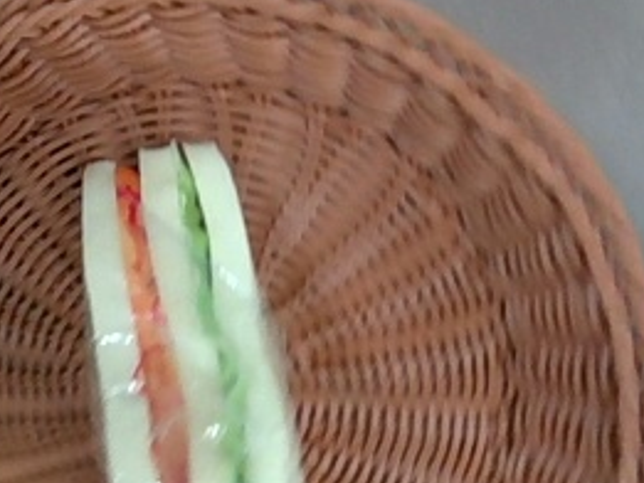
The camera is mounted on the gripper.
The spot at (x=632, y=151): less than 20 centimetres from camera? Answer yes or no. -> No.
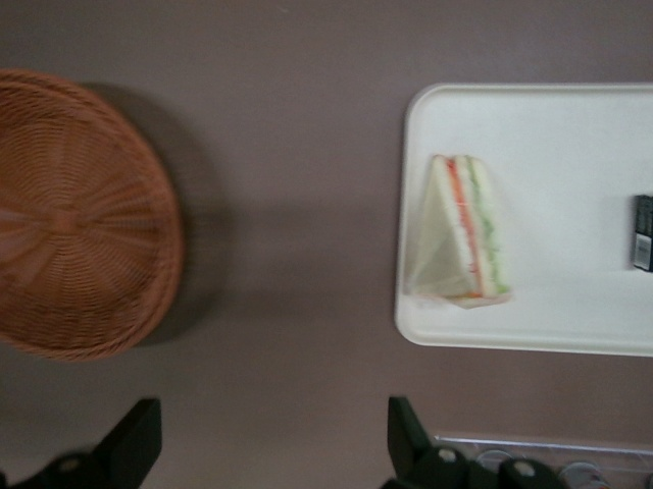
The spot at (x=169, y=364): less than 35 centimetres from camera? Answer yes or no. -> No.
